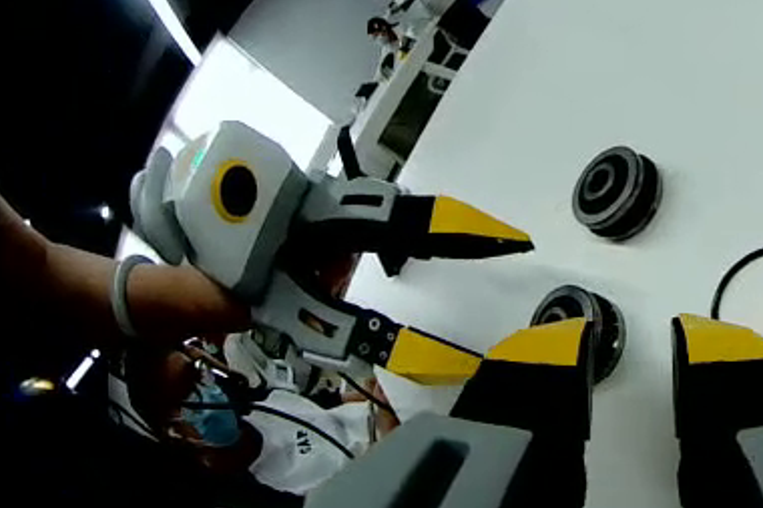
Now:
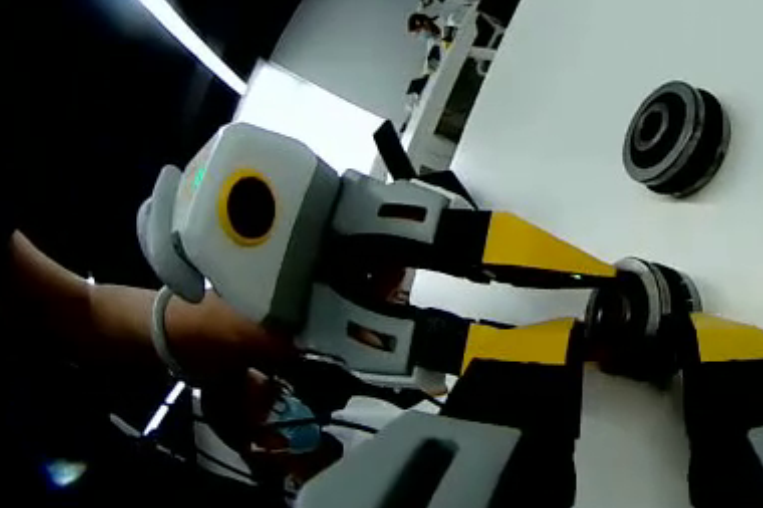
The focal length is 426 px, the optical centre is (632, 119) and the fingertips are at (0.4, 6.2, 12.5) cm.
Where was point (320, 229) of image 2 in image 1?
[289, 217]
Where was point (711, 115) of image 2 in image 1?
[649, 178]
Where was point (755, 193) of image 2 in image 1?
[677, 244]
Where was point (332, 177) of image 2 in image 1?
[301, 177]
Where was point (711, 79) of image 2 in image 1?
[653, 146]
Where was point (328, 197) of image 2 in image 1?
[297, 193]
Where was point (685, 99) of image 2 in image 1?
[629, 162]
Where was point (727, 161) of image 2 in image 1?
[658, 216]
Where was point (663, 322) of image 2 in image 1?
[595, 337]
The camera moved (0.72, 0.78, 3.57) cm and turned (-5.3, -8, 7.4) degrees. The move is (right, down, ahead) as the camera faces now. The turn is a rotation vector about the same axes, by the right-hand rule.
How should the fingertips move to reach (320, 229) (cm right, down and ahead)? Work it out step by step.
Match in image 1: (289, 217)
Lens distortion: too large to triangulate
Estimated depth ~ 13.9 cm
Right of the camera ~ -13.1 cm
Down from the camera ~ 4.6 cm
From the fingertips = (right, down, depth) - fingertips = (-13.1, 4.6, 13.9) - (0.4, 6.2, 12.5) = (-13.5, -1.6, 1.4) cm
Would closing now pinch that exact spot? no
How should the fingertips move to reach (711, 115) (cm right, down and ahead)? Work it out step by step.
Match in image 1: (649, 178)
Lens distortion: too large to triangulate
Estimated depth ~ 14.8 cm
Right of the camera = (x - centre x) * depth / focal length = (711 - 632) * 14.8 / 426 = 2.7 cm
Down from the camera = (y - centre y) * depth / focal length = (115 - 119) * 14.8 / 426 = -0.1 cm
From the fingertips = (right, down, depth) - fingertips = (2.7, -0.1, 14.8) - (0.4, 6.2, 12.5) = (2.3, -6.3, 2.3) cm
Would closing now pinch that exact spot? no
